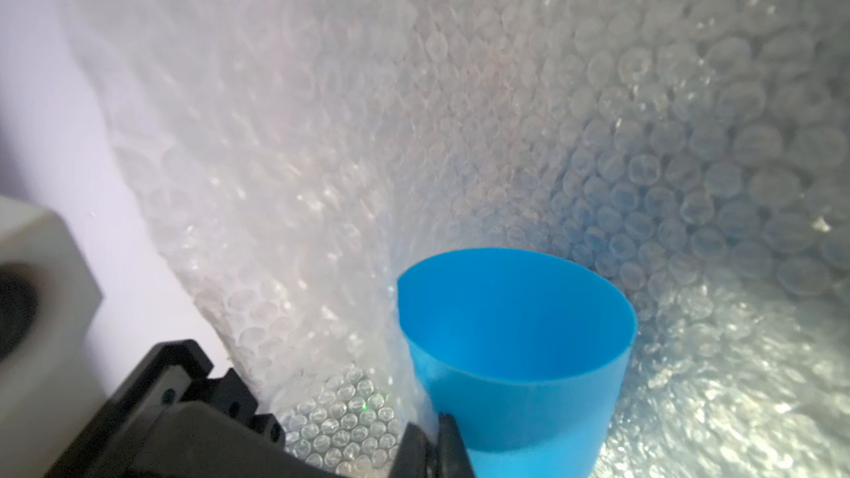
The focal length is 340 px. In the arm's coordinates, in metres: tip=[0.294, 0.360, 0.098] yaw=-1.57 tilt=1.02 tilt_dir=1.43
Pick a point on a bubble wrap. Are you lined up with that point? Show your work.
Bubble wrap: pixel (642, 116)
Where the gripper would land if lowered vertically: (606, 340)
Offset right in the picture ~ -0.002 m
Offset up in the picture ~ 0.080 m
Picture right, in the arm's axes = (cos(yaw), sin(yaw)) = (cos(-1.57), sin(-1.57)) = (0.001, -1.000)
Picture up, in the arm's axes = (-sin(yaw), cos(yaw)) = (1.000, 0.001)
Move = offset right * picture right + offset up * picture up = -0.002 * (0.001, -1.000) + 0.080 * (1.000, 0.001) = (0.080, 0.002) m
Goal = tip + move = (0.294, 0.360) + (0.080, 0.002) = (0.374, 0.362) m
Length of the move = sqrt(0.080**2 + 0.002**2) = 0.080 m
Lined up (within 0.02 m)? 0.080 >= 0.02, so no
